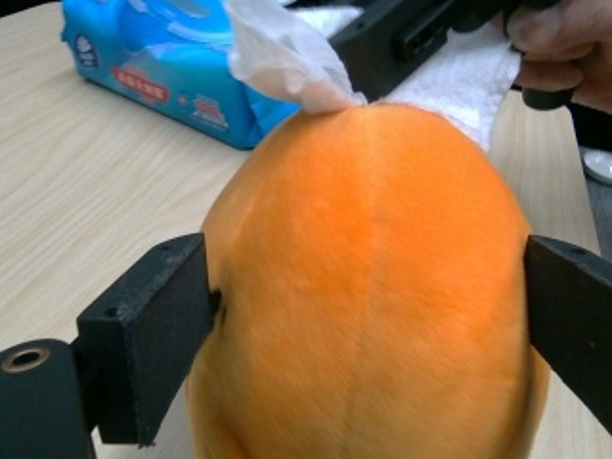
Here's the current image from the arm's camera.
In camera coordinates, point 463,25 has a depth of 12.8 cm.
The distance between the camera and point 356,90 comes out to 12.2 cm.
Measured from the camera, point 471,400 is 7.7 cm away.
Point 402,64 and point 230,373 differ in depth, and the closer of them is point 230,373.
